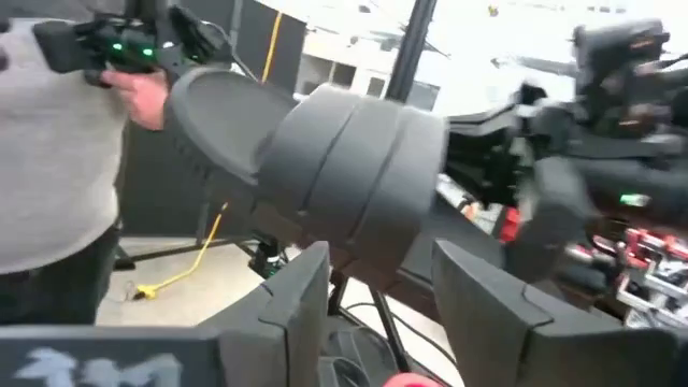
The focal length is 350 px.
Where in the image can you see the held slide? Format: JSON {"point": [344, 151]}
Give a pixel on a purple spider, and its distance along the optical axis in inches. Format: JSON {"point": null, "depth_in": null}
Determine whether the surface at (381,359) is positioned farther from the camera than the surface at (491,367). Format: JSON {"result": true}
